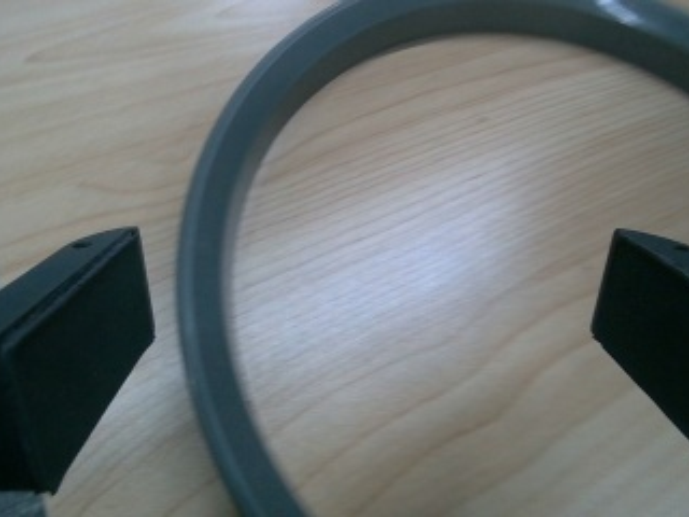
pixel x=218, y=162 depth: 15 cm
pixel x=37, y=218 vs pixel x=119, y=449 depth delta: 2 cm
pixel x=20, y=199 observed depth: 16 cm
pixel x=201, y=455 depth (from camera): 13 cm
